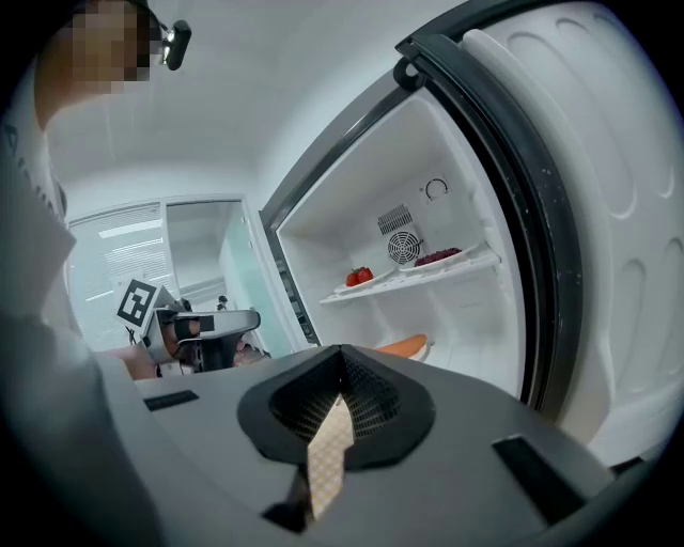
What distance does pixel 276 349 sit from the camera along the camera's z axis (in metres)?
2.028

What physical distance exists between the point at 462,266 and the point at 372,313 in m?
0.338

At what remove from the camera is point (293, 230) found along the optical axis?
34.9 cm

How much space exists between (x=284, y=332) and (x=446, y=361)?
173.5 cm

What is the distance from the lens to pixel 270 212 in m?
1.914

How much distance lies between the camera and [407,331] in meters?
0.416

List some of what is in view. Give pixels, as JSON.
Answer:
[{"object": "orange carrot", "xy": [402, 346]}]

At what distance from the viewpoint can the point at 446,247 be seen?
30.1 centimetres

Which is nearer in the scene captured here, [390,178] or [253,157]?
[390,178]

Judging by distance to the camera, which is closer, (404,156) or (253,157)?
(404,156)

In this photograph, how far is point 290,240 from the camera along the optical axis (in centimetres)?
36.2

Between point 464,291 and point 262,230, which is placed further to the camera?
point 262,230

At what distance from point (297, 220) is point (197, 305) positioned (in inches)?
90.01

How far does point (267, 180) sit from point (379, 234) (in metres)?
1.799

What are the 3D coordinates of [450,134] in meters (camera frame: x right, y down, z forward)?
(0.100, -0.126, 0.107)

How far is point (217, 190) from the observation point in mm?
1428

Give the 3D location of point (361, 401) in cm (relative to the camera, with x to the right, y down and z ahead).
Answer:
(1.1, 7.6, 7.8)

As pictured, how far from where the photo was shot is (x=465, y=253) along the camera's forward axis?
0.605 ft
